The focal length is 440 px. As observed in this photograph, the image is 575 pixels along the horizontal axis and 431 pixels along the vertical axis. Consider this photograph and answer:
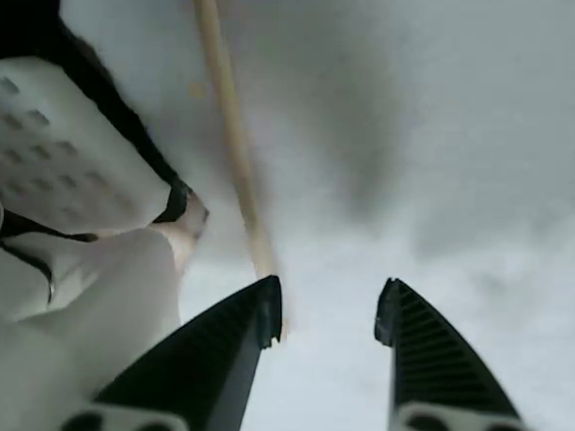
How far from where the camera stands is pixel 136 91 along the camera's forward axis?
146 millimetres

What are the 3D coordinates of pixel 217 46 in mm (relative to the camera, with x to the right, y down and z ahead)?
(-21, -50, 132)

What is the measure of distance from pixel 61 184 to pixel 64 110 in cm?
2.4

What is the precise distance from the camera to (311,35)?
0.13m

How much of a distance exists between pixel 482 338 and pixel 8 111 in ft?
0.55

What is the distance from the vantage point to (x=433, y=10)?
4.58 inches

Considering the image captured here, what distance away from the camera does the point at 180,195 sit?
0.16 metres

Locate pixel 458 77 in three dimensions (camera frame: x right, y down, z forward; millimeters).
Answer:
(48, -39, 122)

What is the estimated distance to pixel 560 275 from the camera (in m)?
0.14

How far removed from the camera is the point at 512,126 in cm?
12.4

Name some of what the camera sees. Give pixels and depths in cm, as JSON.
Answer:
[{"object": "single chopstick", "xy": [226, 120], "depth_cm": 14.2}]

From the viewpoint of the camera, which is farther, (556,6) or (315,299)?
(315,299)

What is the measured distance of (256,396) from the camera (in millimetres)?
198

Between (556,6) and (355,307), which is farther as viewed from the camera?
(355,307)

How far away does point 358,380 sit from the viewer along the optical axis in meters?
0.18

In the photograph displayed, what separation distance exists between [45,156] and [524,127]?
0.464ft

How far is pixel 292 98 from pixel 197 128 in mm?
34
